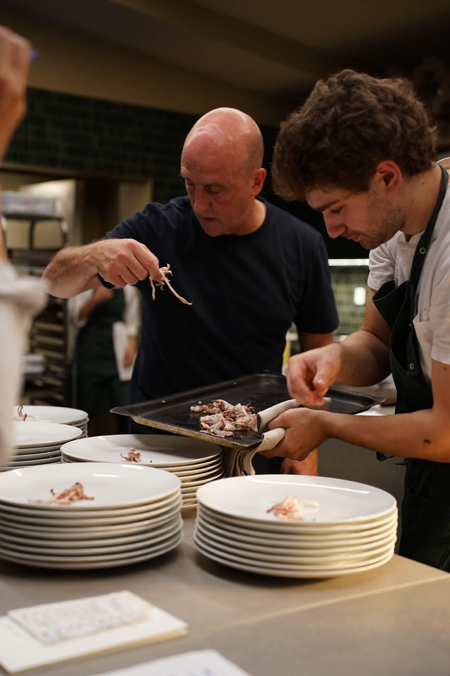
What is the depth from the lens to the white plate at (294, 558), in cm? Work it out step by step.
Opposite edges: (196, 550), (389, 560)
True span parallel to the image plane ≈ 30.2 cm
Apparent span = √((389 − 196)² + (560 − 550)²) = 193 px
Focal length ≈ 720 px
Distance from the camera = focal length × true span ÷ apparent span = 720 × 30.2 ÷ 193 = 112.7 cm
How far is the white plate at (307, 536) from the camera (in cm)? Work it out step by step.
Opposite edges: (194, 532), (396, 534)
True span parallel to the image plane ≈ 31.7 cm
Apparent span = √((396 − 194)² + (534 − 532)²) = 202 px
Distance from the camera = focal length × true span ÷ apparent span = 720 × 31.7 ÷ 202 = 113.0 cm
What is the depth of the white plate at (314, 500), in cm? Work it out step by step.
Opposite edges: (196, 497), (396, 502)
True span parallel to the image plane ≈ 36.5 cm
Apparent span = √((396 − 196)² + (502 − 497)²) = 200 px
Distance from the camera = focal length × true span ÷ apparent span = 720 × 36.5 ÷ 200 = 131.4 cm
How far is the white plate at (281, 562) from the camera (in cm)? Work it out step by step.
Opposite edges: (195, 548), (388, 562)
True span parallel to the image plane ≈ 30.3 cm
Apparent span = √((388 − 195)² + (562 − 548)²) = 194 px
Distance from the camera = focal length × true span ÷ apparent span = 720 × 30.3 ÷ 194 = 112.5 cm
